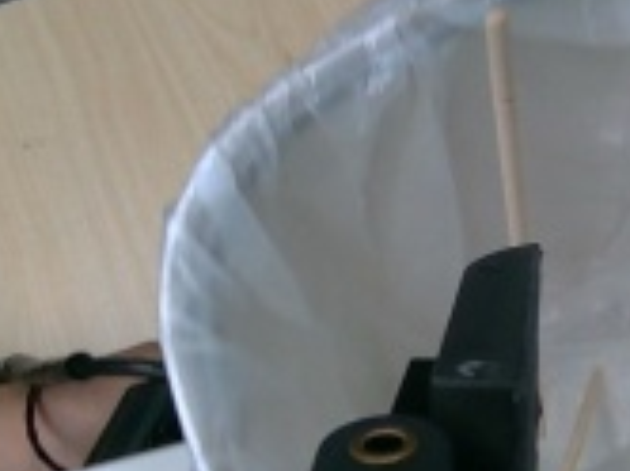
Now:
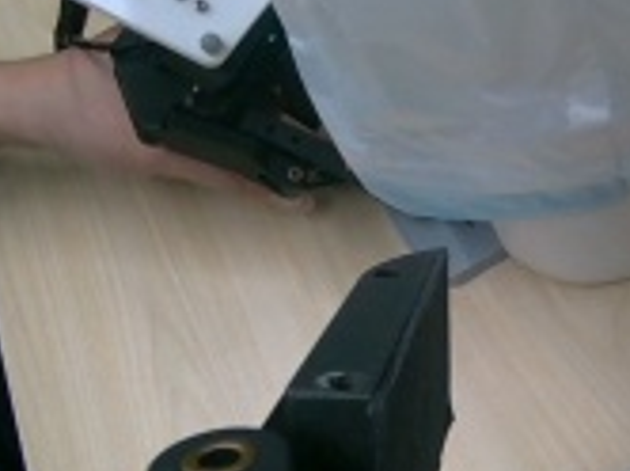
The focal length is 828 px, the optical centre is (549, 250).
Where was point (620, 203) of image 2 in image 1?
out of view
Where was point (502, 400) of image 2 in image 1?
out of view
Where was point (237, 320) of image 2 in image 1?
out of view
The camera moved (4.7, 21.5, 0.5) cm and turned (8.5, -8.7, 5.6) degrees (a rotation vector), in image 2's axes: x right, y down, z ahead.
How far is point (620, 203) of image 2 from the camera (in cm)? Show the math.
In image 1: out of view, so can't triangulate
Depth by eye ≈ 27.9 cm
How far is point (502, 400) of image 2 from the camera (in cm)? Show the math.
In image 1: out of view, so can't triangulate
Depth by eye ≈ 32.7 cm
